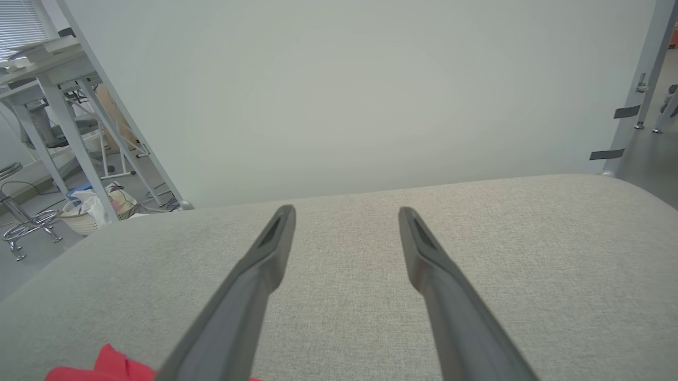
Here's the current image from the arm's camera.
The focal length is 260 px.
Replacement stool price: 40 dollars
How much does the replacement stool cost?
40 dollars
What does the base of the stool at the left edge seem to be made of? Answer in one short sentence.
It seems to be made of shiny metal.
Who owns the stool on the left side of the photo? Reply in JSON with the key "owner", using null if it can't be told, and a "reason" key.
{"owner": null, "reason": "The photo doesn't show who owns the stool."}
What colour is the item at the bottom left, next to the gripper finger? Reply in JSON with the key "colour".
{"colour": "red"}
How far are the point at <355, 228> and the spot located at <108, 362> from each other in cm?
~31.6 cm
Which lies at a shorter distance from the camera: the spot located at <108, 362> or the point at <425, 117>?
the spot located at <108, 362>
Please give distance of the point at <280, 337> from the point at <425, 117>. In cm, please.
~51.0 cm
